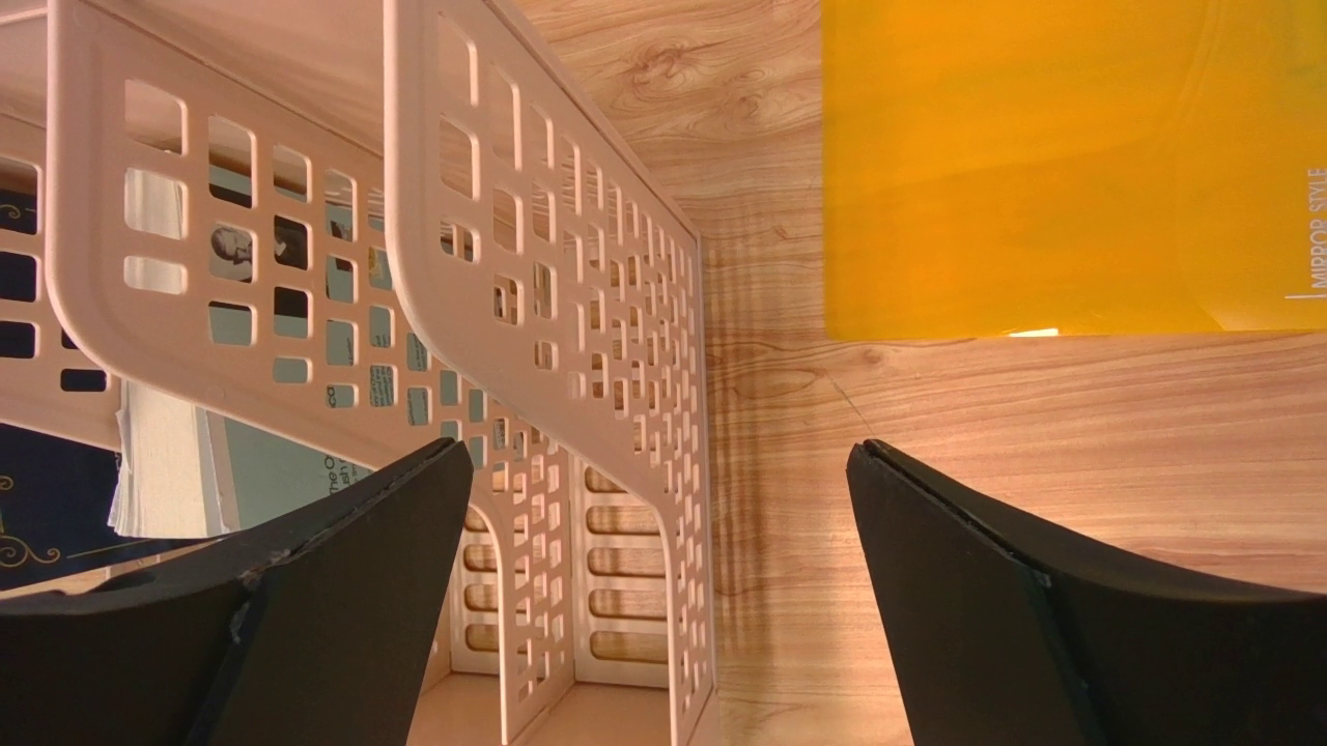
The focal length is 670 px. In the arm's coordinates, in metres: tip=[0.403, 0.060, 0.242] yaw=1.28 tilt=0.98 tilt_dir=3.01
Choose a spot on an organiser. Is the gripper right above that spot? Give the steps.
Organiser: at (531, 234)
Spot straight below the gripper: (758, 434)
Error right in the picture ≈ -0.032 m
Error up in the picture ≈ 0.052 m
Picture right, in the arm's axes = (cos(yaw), sin(yaw)) = (cos(1.28), sin(1.28)) = (0.287, 0.958)
Picture up, in the arm's axes = (-sin(yaw), cos(yaw)) = (-0.958, 0.287)
Move = error right × picture right + error up × picture up = -0.032 × (0.287, 0.958) + 0.052 × (-0.958, 0.287) = (-0.059, -0.016) m
Target = tip + move = (0.403, 0.060) + (-0.059, -0.016) = (0.344, 0.044) m
Length of the move = √((-0.059)² + (-0.016)²) = 0.061 m
Lined up (within 0.02 m)? 0.061 ≥ 0.02, so no
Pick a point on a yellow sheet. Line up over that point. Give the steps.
Yellow sheet: at (1059, 155)
Spot straight below the gripper: (758, 434)
Error right in the picture ≈ 0.154 m
Error up in the picture ≈ 0.138 m
Picture right, in the arm's axes = (cos(yaw), sin(yaw)) = (cos(1.28), sin(1.28)) = (0.287, 0.958)
Picture up, in the arm's axes = (-sin(yaw), cos(yaw)) = (-0.958, 0.287)
Move = error right × picture right + error up × picture up = 0.154 × (0.287, 0.958) + 0.138 × (-0.958, 0.287) = (-0.088, 0.187) m
Target = tip + move = (0.403, 0.060) + (-0.088, 0.187) = (0.315, 0.247) m
Length of the move = √((-0.088)² + 0.187²) = 0.207 m
Lined up before the move (within 0.02 m)? 0.207 ≥ 0.02, so no
